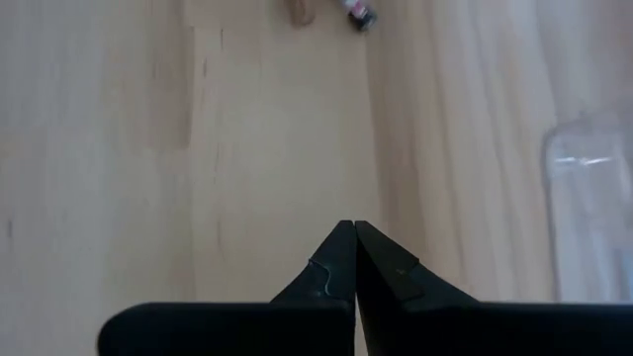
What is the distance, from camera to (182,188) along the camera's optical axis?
0.586 ft

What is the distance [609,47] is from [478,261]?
0.207 m

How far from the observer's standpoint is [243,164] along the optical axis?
18.7 cm

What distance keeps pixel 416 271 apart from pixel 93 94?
0.192 m

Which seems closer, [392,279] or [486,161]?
[392,279]

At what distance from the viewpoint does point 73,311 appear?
0.528ft

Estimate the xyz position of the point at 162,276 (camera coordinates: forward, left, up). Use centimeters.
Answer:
(17.1, 8.4, -5.1)

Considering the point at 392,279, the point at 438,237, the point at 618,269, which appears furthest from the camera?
the point at 618,269

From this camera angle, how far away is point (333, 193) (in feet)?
0.639

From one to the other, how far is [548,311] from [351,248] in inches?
2.00

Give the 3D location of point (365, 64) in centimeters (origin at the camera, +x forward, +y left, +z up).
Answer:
(21.0, -3.0, 7.5)

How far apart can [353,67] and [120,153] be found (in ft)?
0.482

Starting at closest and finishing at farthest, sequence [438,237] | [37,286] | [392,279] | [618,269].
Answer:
[392,279]
[37,286]
[438,237]
[618,269]

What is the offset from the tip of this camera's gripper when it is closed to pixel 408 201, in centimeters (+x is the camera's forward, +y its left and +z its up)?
(9.4, -4.6, 0.5)

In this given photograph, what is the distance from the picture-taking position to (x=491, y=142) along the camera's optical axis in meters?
0.221

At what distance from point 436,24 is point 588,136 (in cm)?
14.2

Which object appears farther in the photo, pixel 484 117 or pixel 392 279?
pixel 484 117

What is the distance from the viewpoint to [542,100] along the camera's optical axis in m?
0.234

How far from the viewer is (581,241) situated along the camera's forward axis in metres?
0.224

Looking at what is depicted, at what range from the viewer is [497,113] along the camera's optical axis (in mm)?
225

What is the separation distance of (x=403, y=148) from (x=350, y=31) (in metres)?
0.085

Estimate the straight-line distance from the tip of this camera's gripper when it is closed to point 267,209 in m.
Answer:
0.087

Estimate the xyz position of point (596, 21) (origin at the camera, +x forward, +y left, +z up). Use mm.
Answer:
(254, -220, 126)

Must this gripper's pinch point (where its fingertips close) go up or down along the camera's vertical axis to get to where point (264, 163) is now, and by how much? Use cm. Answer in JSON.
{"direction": "up", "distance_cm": 2.8}

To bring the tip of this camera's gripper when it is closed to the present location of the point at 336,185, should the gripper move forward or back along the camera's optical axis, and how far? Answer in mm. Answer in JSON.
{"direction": "forward", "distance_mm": 87}

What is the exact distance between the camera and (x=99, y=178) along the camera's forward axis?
0.562 feet
